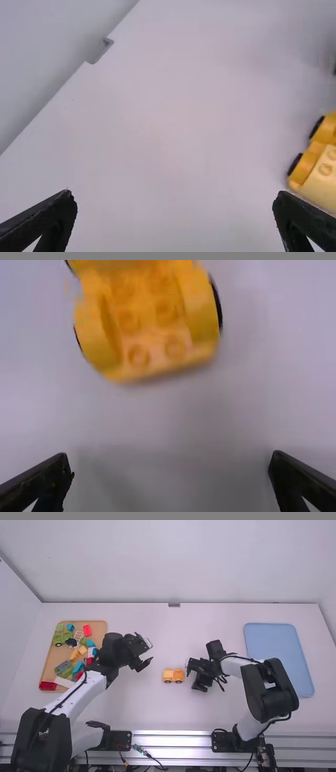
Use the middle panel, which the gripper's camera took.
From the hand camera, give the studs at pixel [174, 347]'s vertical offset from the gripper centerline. up: 2.0 inches
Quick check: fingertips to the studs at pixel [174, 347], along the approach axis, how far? 0.6 inches
